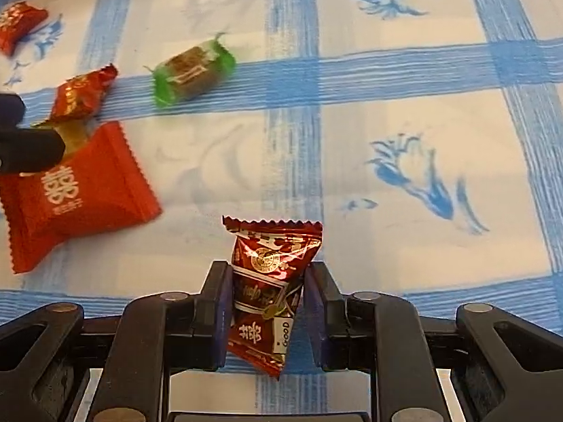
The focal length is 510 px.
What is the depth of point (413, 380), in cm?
6.6
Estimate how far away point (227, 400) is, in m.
0.17
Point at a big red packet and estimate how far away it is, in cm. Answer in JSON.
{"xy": [76, 203], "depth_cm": 19.9}
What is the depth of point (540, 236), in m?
0.18
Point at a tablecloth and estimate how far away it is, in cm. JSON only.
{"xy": [473, 104], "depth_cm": 21.5}
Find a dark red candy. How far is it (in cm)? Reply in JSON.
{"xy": [269, 288], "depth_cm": 14.2}
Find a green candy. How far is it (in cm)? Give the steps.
Location: (195, 74)
Endpoints: (153, 91), (232, 54)
Apparent size = √((232 - 153)² + (91 - 54)²) = 87 px
Physical size ≈ 4.2 cm
Depth = focal length × physical size / apparent size = 510 × 4.2 / 87 = 24.6 cm
